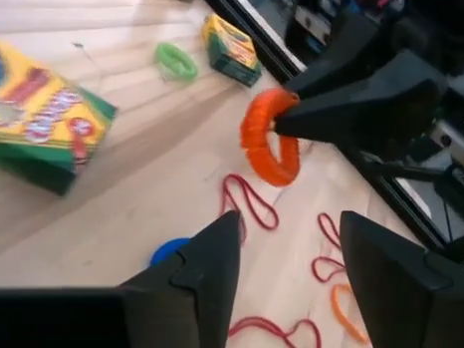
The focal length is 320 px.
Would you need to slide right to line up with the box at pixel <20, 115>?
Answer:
no
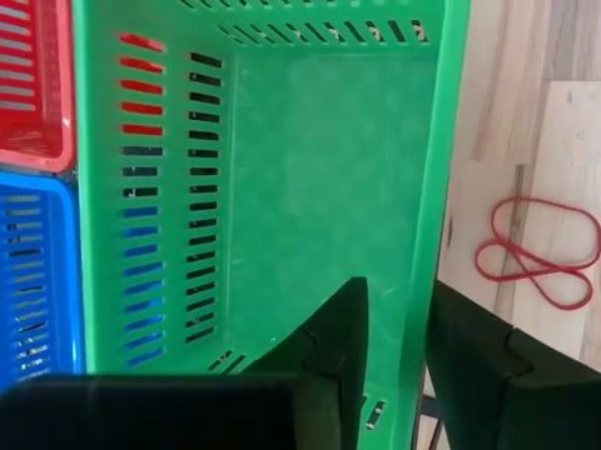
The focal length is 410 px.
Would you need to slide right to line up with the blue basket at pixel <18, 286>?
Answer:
no
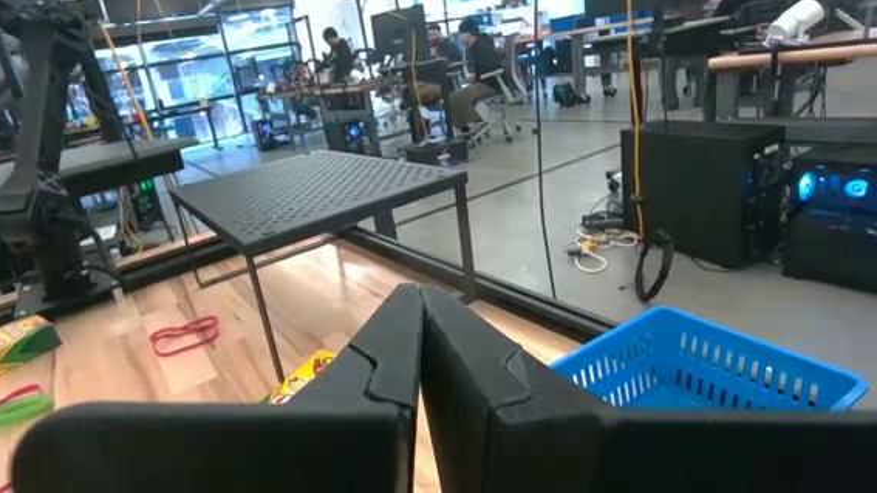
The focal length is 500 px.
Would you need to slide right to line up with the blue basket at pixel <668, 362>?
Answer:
yes
